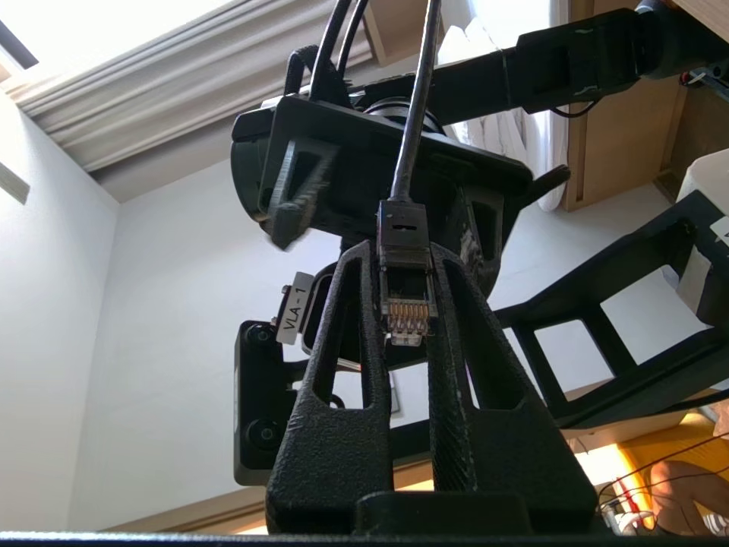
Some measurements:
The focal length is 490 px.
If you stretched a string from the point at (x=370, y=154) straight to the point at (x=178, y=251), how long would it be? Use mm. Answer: 2482mm.
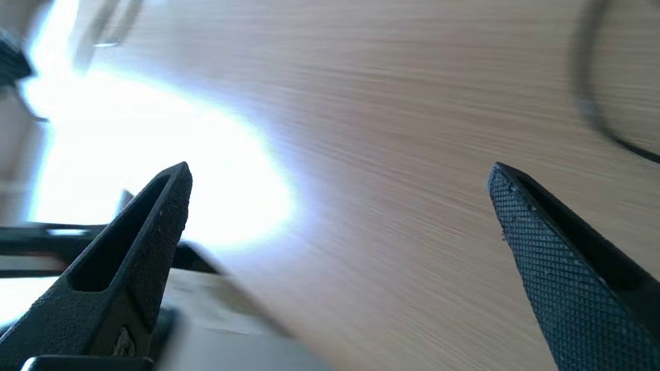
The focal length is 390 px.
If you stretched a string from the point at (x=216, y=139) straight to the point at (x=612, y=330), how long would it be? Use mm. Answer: 424mm.
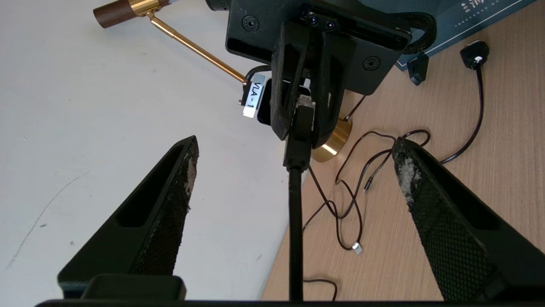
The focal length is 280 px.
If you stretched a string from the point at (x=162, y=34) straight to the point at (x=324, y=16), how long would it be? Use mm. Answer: 478mm.
